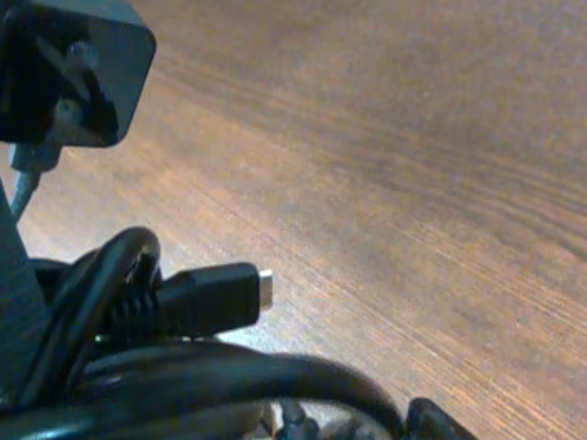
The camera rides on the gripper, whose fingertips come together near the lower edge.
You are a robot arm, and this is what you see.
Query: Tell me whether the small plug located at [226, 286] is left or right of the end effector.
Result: Going by the photo, left.
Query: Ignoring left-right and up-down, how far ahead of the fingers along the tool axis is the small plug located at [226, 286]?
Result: About 3.8 centimetres along the axis.
